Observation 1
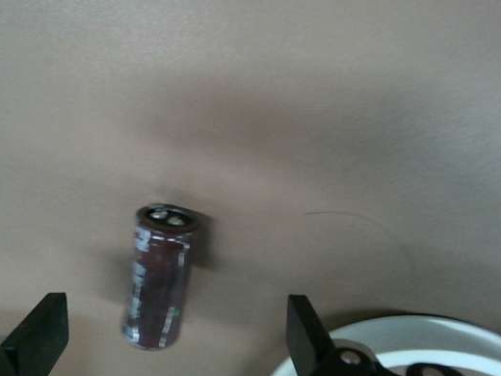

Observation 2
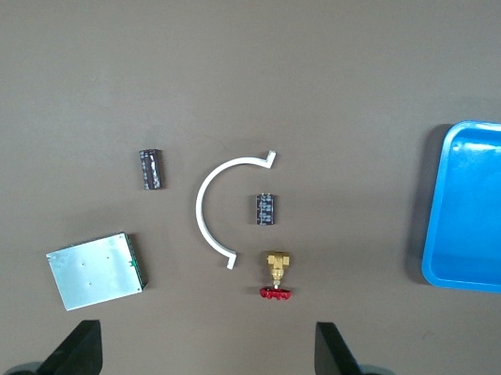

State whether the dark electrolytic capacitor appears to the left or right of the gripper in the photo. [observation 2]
left
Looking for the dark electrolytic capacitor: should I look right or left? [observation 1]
left
